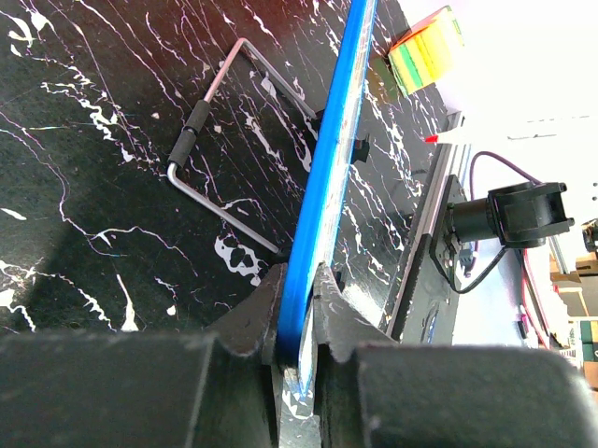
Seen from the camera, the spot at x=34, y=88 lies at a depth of 19 centimetres.
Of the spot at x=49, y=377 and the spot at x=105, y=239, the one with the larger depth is the spot at x=105, y=239.
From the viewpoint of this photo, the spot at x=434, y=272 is 51 centimetres away.
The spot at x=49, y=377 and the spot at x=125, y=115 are 22 centimetres apart.
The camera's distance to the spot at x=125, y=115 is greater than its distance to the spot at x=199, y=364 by 18 centimetres.
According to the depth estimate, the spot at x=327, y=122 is 11 centimetres from the camera.
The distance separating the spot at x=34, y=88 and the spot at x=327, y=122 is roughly 17 centimetres.
